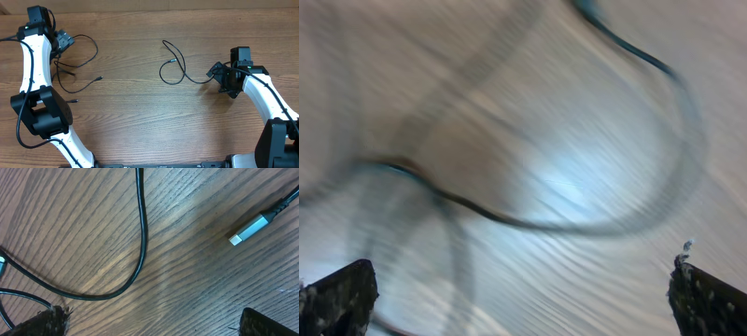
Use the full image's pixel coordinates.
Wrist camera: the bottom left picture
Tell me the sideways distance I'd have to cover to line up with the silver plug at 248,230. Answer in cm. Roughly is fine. right 7 cm
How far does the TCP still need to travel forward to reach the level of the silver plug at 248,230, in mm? 47 mm
